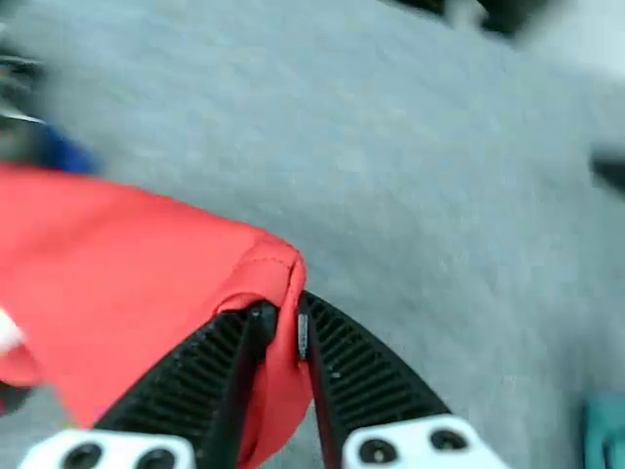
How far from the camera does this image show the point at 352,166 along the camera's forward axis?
385mm

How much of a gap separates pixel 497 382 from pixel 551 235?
0.142 metres

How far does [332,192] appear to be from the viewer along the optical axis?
37.4 centimetres

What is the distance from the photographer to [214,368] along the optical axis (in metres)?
0.096

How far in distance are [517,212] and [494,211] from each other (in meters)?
0.022

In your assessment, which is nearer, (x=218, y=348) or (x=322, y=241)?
(x=218, y=348)

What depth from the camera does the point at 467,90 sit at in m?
0.432

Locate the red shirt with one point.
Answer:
[126, 293]

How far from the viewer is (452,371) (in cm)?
34.6

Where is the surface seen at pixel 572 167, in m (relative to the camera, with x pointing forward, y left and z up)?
(0.426, -0.260, 0.058)

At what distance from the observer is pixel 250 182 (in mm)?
364

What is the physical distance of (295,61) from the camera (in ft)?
1.343

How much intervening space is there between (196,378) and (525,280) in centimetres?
36.0

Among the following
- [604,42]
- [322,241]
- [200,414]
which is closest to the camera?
[200,414]

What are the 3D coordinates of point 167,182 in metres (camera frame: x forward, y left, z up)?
(0.353, 0.105, 0.037)

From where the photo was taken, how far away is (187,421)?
0.081m

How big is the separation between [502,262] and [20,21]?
18.09 inches
